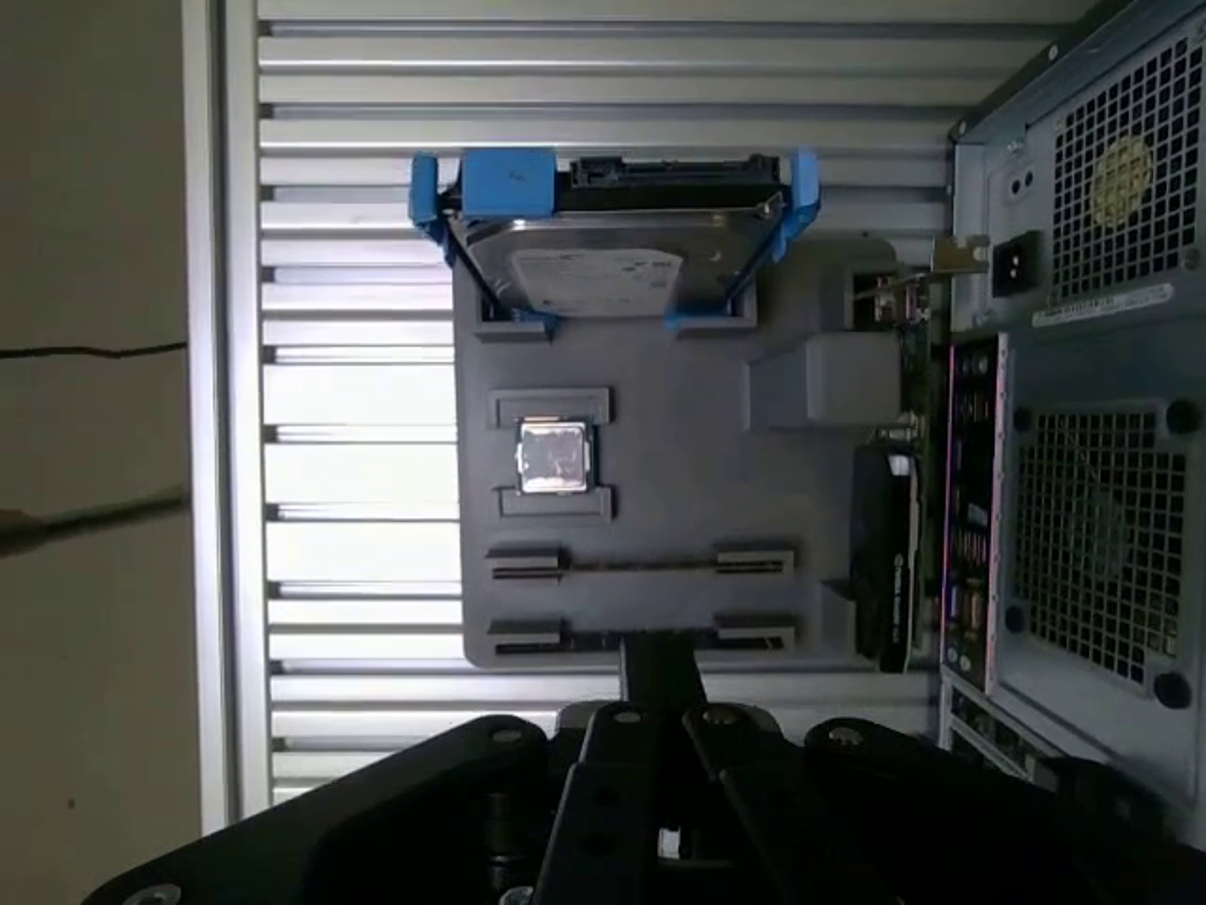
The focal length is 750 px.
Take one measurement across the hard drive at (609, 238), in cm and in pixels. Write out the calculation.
Actual size ≈ 11.2 cm
Endpoints: (432, 238), (792, 238)
Size in the image = 792 - 432 = 360 px
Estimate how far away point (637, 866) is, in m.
0.078
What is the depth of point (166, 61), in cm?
113.8
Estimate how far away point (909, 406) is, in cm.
29.6
